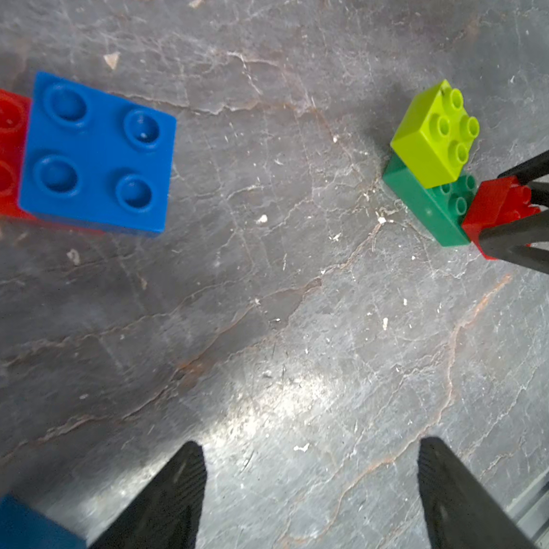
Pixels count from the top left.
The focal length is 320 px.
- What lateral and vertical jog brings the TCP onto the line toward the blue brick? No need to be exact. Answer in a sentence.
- To face the blue brick head-on, the hand should translate 5 centimeters left and 8 centimeters up.
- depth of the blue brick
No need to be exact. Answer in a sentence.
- From the viewpoint of this photo, the blue brick is 8 centimeters away.
